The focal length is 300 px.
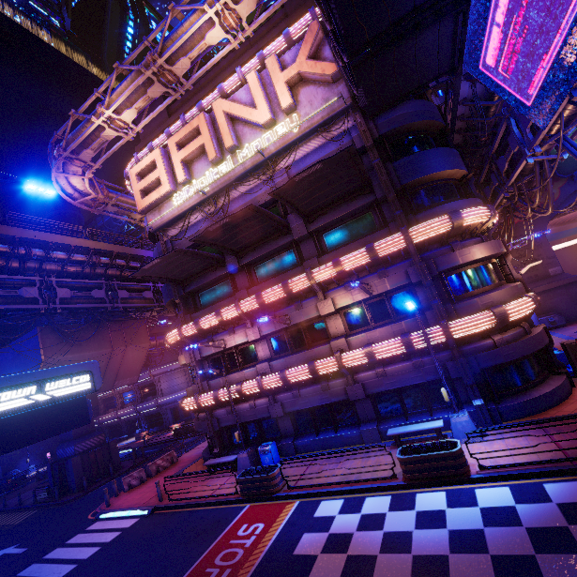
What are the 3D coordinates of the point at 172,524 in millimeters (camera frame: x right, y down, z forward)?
(-5421, 11006, 13835)

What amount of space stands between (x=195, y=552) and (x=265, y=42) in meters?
28.4

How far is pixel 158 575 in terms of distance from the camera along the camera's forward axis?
10.4 metres

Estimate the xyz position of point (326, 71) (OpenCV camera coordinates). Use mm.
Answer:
(1941, -10991, 15321)

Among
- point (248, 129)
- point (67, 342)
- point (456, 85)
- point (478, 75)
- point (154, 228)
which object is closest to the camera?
point (478, 75)

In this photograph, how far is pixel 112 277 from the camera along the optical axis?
91.0ft

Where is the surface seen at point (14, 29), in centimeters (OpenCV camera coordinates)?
(-5139, -4852, 5578)

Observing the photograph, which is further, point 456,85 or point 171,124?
point 171,124

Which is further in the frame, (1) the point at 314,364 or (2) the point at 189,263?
(2) the point at 189,263

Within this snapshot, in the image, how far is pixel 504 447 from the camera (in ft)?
36.5

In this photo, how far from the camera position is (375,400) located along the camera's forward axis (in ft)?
52.7

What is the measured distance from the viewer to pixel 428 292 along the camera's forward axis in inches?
567

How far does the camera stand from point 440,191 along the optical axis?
15.7m

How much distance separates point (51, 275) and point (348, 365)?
23.2 meters

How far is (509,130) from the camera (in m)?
15.6

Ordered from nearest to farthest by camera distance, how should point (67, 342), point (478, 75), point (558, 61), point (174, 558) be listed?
point (558, 61) → point (174, 558) → point (478, 75) → point (67, 342)

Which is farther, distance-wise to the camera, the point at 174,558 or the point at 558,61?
the point at 174,558

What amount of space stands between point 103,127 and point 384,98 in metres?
19.0

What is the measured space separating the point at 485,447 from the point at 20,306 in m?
27.8

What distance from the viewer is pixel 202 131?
18769mm

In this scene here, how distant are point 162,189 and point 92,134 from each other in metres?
7.34

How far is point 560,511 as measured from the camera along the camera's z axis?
25.5ft

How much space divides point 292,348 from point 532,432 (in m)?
11.3
